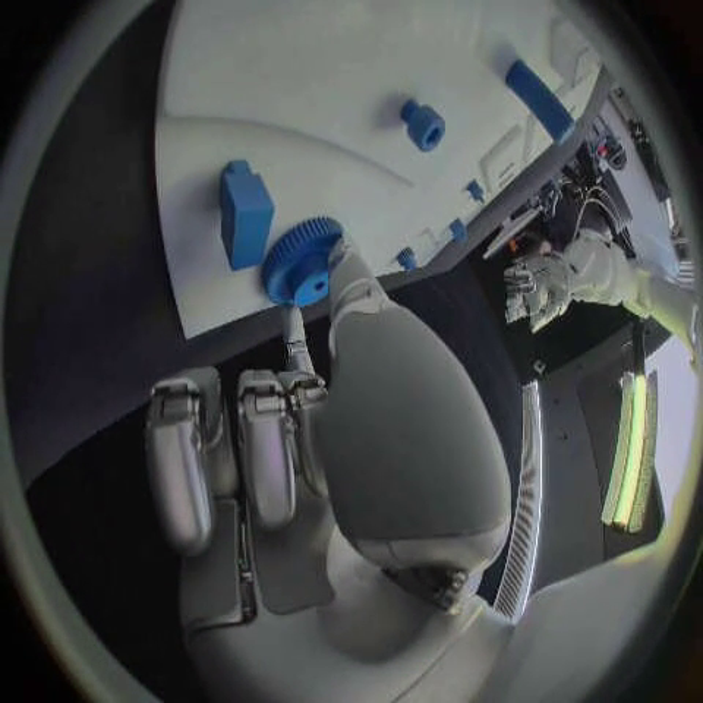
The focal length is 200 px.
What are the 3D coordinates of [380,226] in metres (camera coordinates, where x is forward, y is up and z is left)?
(0.145, 0.080, -0.027)

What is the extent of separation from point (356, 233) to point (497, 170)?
164 mm

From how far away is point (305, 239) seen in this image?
0.093m

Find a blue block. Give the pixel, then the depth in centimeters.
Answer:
[246,213], 4.5 centimeters

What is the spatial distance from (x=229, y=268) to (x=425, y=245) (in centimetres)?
24.9

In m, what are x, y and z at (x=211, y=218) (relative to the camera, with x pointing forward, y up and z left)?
(0.061, 0.042, 0.053)

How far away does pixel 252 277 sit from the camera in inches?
4.27

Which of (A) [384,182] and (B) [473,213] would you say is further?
(B) [473,213]

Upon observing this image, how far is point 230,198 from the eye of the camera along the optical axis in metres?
0.044

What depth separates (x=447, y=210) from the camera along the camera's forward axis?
0.184 metres

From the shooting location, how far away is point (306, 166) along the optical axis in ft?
0.213

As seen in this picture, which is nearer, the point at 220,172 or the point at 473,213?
the point at 220,172

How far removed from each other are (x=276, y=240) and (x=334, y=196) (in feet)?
0.116

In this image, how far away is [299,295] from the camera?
0.367 feet

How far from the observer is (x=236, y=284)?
0.341 ft

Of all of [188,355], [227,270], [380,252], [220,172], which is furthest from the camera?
[380,252]

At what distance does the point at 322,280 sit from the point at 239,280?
5.0 cm

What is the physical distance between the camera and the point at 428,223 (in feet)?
0.619

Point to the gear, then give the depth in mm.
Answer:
[303,262], 102 mm
